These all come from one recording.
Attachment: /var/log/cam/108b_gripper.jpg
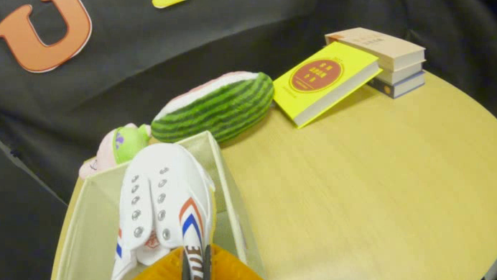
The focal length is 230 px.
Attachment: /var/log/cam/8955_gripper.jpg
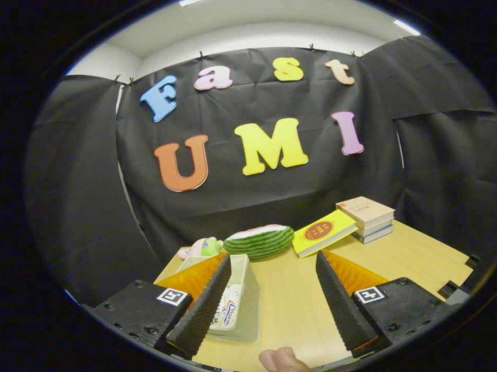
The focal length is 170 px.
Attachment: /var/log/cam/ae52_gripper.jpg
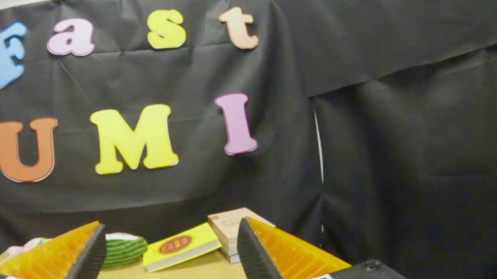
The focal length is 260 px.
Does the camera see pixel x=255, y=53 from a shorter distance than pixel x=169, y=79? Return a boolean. False
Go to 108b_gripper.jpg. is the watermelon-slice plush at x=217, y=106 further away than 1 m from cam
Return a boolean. False
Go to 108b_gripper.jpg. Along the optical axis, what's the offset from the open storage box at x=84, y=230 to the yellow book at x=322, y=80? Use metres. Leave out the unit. 0.29
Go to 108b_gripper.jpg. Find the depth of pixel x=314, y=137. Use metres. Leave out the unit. 0.48
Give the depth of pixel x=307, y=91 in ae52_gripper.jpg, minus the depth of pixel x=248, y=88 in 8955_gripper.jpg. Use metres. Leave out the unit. 0.52
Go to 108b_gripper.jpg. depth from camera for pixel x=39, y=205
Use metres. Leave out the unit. 0.57
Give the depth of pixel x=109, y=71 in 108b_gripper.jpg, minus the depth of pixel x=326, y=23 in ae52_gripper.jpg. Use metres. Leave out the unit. -0.53
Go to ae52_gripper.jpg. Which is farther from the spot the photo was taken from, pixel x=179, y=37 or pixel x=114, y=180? pixel x=179, y=37
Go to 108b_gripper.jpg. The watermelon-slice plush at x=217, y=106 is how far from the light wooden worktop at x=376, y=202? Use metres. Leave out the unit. 0.35
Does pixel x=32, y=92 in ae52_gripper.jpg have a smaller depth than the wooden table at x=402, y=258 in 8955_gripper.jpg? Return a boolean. False
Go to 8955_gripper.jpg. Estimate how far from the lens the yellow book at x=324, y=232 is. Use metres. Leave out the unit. 0.60
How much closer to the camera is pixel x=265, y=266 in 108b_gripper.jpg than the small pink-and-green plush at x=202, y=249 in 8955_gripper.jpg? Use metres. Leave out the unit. 0.32
